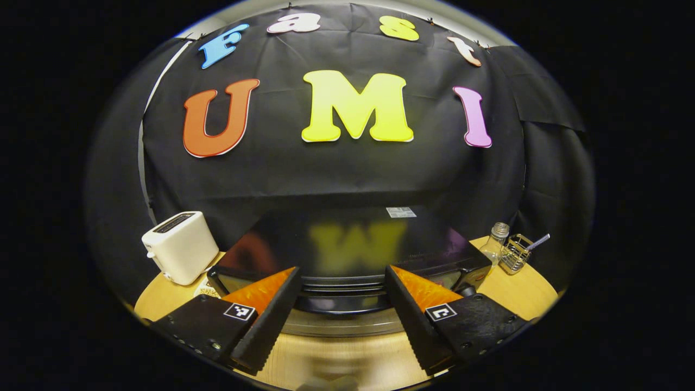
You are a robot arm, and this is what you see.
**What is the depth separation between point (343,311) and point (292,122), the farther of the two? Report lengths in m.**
0.28 metres.

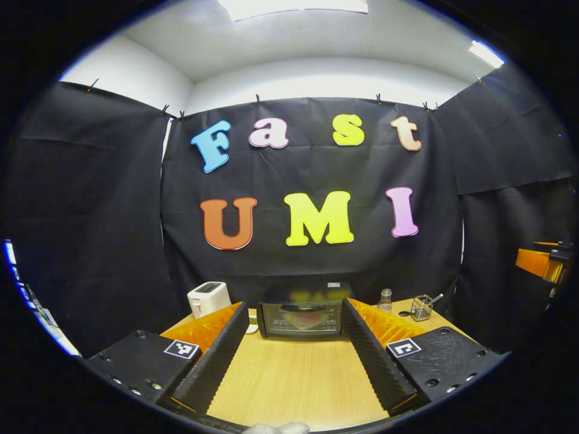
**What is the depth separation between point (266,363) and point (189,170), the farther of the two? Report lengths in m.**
0.53 metres.

